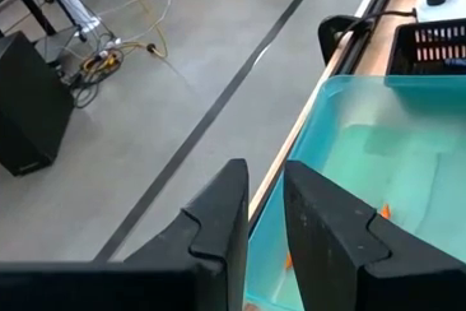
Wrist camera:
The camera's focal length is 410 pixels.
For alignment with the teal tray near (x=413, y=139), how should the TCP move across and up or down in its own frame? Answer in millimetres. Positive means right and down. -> 182, 125
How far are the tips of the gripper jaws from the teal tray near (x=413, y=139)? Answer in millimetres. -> 372
